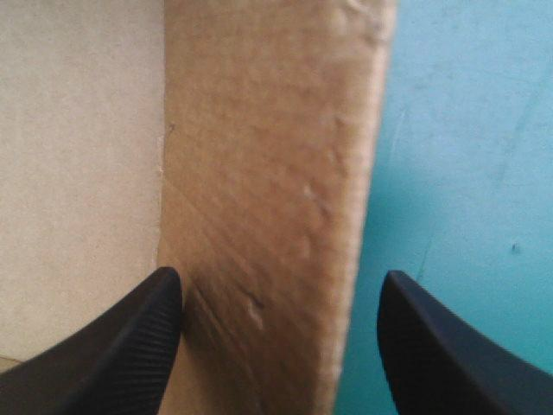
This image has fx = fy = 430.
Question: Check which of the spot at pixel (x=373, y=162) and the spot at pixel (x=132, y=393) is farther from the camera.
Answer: The spot at pixel (x=373, y=162)

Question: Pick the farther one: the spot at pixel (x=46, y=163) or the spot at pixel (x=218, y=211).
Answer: The spot at pixel (x=46, y=163)

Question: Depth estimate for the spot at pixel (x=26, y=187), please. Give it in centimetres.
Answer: 18.1 centimeters

